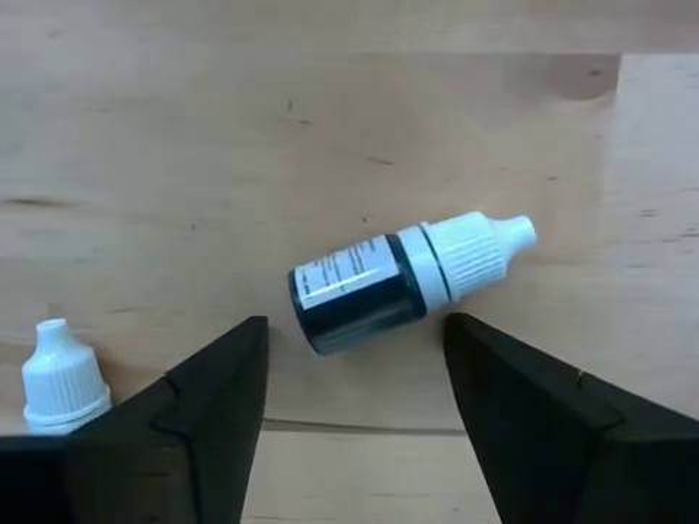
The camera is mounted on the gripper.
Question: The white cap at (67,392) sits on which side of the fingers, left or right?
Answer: Left.

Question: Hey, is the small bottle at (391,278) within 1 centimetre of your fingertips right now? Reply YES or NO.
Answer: NO.

